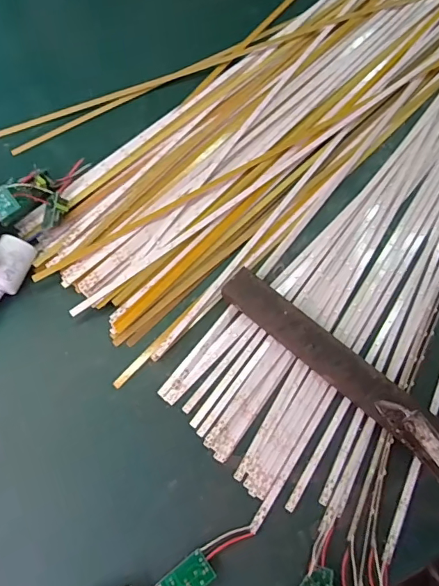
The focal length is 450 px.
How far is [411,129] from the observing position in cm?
47.7

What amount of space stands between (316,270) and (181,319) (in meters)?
0.129

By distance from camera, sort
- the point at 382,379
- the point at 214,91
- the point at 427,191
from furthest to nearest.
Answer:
1. the point at 214,91
2. the point at 427,191
3. the point at 382,379

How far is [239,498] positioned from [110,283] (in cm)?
20.2

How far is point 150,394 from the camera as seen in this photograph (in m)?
0.364

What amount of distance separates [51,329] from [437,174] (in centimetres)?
39.5

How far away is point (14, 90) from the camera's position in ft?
1.644

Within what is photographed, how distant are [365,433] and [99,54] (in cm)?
52.0

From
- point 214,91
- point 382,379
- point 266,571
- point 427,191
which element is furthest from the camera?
point 214,91

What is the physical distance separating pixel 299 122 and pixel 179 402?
1.020 feet

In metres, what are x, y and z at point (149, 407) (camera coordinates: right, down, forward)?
(-0.055, 0.091, 0.361)

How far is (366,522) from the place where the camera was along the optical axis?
0.325 m

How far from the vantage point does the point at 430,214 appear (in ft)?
1.426

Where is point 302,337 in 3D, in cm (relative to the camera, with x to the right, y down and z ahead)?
(6.8, 3.6, 36.7)

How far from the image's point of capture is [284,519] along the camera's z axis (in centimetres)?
33.0

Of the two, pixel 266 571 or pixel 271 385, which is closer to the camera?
pixel 266 571

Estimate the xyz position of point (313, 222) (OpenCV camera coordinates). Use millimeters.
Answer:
(90, -67, 431)

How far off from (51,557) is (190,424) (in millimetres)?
130

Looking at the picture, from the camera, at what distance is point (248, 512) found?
330 mm

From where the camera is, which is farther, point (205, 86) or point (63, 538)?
point (205, 86)

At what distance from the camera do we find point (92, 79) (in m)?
0.517

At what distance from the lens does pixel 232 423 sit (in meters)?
0.355
